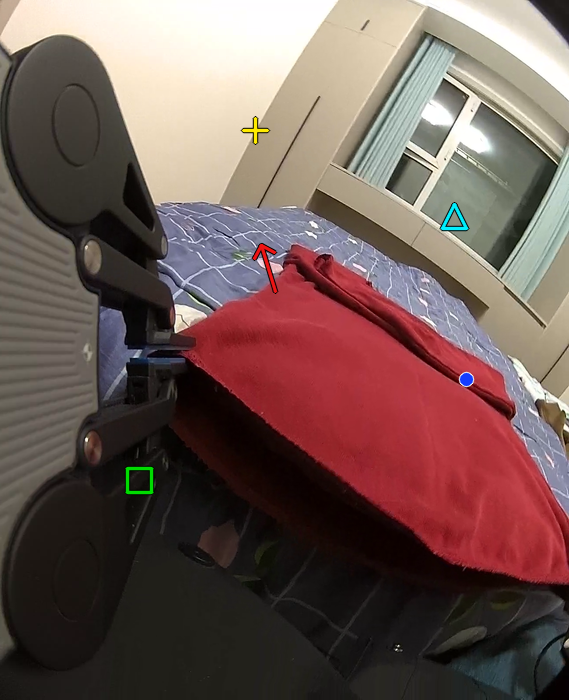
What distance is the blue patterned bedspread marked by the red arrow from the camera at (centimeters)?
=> 50.0 cm
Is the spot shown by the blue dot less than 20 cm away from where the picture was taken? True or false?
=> false
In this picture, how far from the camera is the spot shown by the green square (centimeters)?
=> 7.7 cm
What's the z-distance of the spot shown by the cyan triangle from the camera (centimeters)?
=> 220.4 cm
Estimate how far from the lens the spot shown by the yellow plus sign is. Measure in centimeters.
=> 177.5 cm
